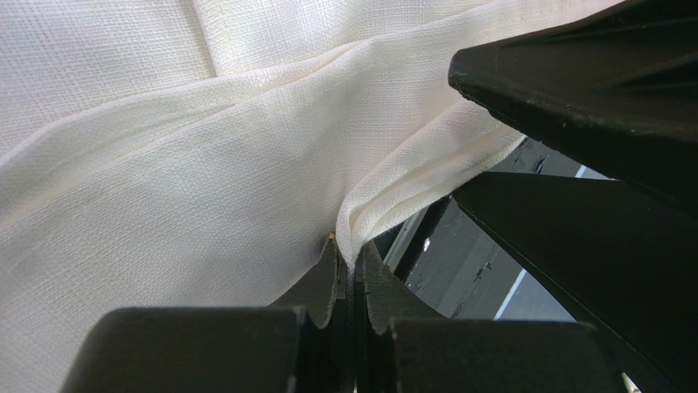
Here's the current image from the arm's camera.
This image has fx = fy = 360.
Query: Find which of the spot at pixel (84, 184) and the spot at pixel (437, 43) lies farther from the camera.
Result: spot at pixel (437, 43)
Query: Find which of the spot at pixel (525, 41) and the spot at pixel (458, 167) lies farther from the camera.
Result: spot at pixel (458, 167)
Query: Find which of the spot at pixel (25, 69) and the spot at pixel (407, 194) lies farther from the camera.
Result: spot at pixel (407, 194)
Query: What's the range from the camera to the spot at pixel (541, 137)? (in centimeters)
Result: 7
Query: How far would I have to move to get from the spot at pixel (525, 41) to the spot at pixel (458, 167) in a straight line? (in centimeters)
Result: 5
